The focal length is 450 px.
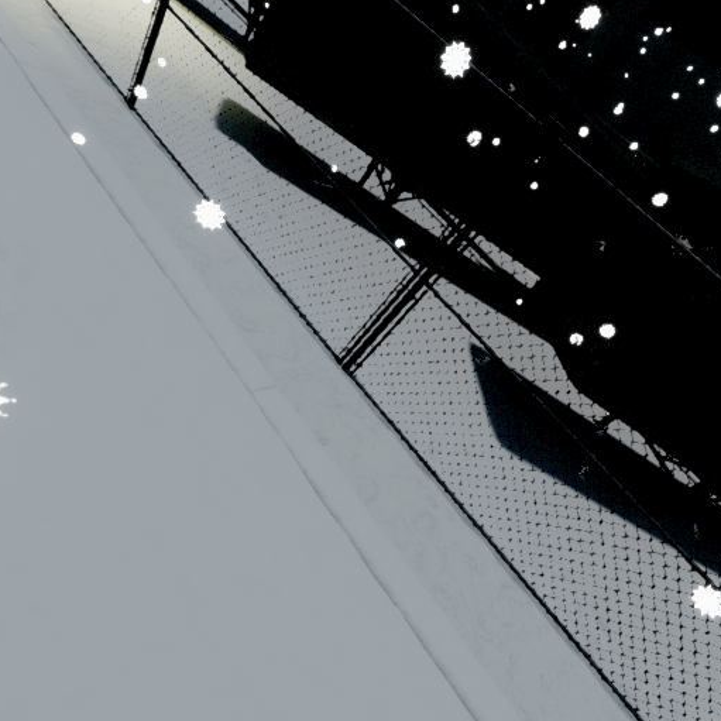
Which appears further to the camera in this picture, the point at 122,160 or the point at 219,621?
the point at 122,160

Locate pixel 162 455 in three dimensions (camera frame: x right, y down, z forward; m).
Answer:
(-1.33, 0.63, 2.96)

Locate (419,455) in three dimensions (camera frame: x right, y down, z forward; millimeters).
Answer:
(640, 1040, 4953)

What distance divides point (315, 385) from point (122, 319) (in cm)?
195

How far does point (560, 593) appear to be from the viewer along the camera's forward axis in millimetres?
4881

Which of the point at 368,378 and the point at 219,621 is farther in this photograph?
the point at 368,378

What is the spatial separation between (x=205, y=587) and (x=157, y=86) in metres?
8.26

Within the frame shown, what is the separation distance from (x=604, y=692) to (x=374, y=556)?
286 cm

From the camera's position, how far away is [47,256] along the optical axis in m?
3.51

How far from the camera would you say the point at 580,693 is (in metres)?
4.06

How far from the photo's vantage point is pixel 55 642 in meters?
2.00

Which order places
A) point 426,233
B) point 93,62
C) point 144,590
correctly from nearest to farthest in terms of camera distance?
1. point 144,590
2. point 93,62
3. point 426,233

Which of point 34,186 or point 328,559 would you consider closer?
point 328,559

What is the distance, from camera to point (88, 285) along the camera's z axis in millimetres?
3556

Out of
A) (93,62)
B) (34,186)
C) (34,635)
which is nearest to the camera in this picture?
(34,635)

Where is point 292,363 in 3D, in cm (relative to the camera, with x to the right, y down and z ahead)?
(-73, 3, 476)

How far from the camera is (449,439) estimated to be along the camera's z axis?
18.5 ft

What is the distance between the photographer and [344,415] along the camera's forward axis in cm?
470

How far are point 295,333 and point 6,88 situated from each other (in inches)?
156

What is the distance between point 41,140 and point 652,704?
329 inches

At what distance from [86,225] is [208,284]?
1.21 metres

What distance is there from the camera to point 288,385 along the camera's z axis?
4455 mm

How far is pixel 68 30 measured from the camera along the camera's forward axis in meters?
7.03
